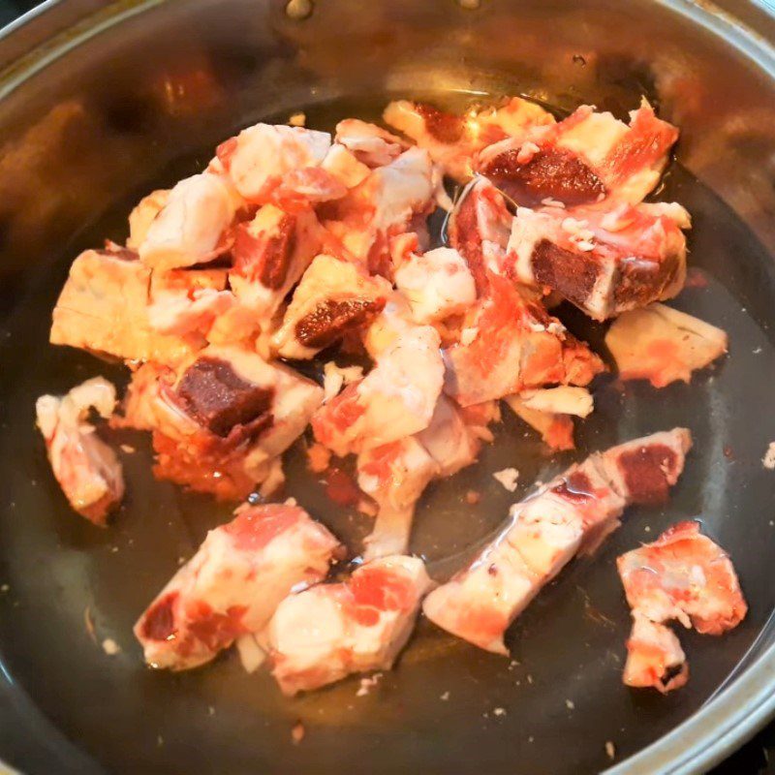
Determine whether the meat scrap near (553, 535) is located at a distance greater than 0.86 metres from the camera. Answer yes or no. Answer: no
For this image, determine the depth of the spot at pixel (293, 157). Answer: 0.470 metres
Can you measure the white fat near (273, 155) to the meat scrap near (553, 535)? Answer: 0.171 metres
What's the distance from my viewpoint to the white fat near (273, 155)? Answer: 0.469 metres
